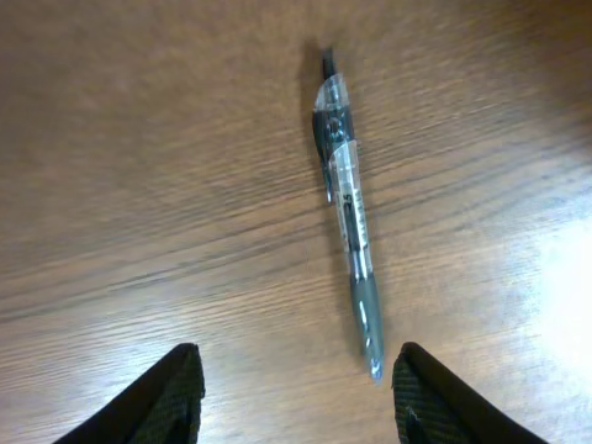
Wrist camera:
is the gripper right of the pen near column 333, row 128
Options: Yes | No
No
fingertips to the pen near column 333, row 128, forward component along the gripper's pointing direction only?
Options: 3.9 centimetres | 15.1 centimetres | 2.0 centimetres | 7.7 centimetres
7.7 centimetres
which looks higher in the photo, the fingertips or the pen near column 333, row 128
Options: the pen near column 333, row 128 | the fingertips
the pen near column 333, row 128
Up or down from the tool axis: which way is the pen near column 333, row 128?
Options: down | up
up
